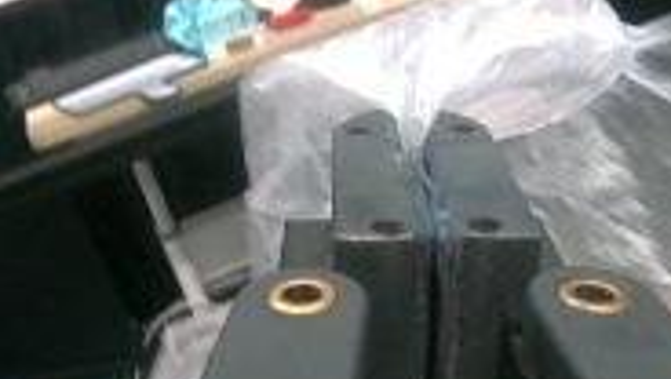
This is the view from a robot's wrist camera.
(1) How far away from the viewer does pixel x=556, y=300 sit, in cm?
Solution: 8.0 cm
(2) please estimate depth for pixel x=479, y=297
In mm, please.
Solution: 91 mm
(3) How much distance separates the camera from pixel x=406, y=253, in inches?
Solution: 3.5 in
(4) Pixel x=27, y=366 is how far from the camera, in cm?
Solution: 172.7 cm
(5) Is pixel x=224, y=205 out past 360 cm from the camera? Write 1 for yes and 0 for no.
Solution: 0
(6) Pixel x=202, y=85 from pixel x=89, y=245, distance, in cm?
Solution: 66.0 cm
